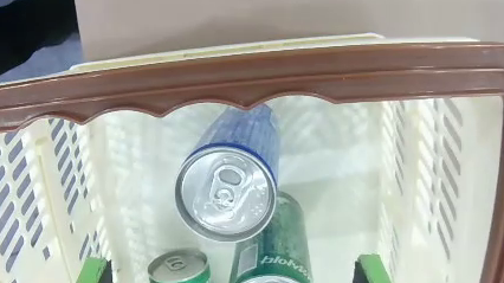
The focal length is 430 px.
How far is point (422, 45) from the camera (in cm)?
11.2
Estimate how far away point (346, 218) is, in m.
0.338
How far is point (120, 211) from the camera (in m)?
0.371
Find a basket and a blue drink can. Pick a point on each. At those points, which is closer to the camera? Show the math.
Basket: pixel (34, 177), depth ≈ 26.2 cm
Blue drink can: pixel (226, 184), depth ≈ 20.9 cm
Depths: 20.9 < 26.2
Closer: blue drink can
